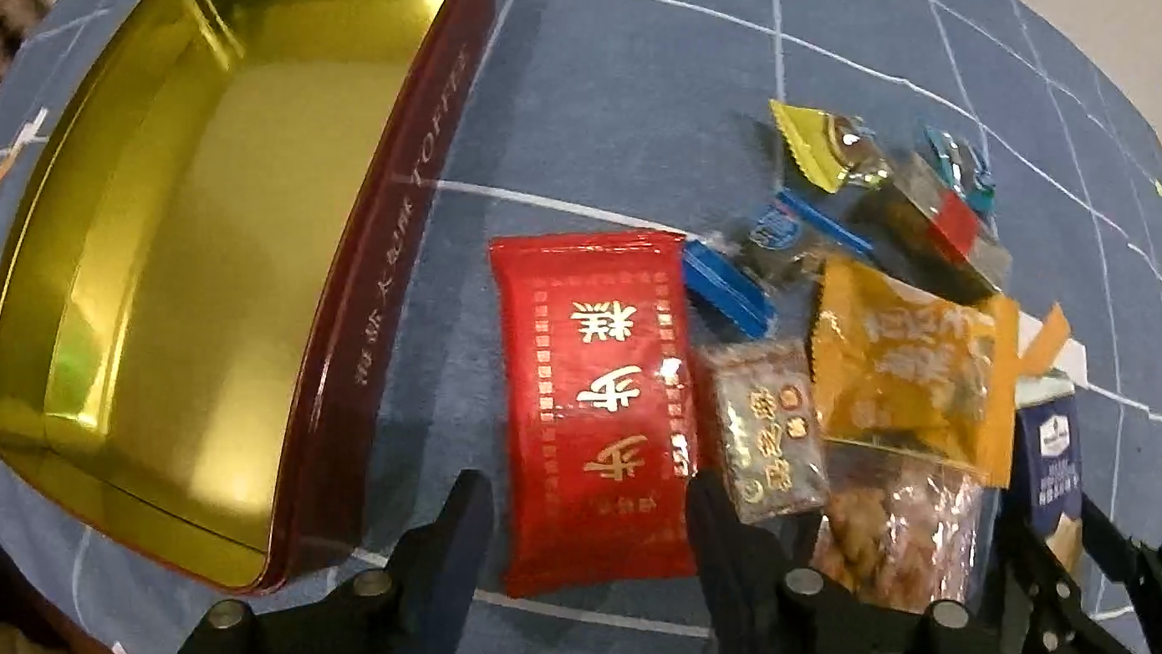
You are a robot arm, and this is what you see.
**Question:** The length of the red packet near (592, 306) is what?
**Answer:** Probably 4.2 in.

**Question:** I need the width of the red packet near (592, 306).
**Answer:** roughly 2.0 in

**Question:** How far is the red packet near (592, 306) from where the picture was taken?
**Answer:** Maybe 5.9 in.

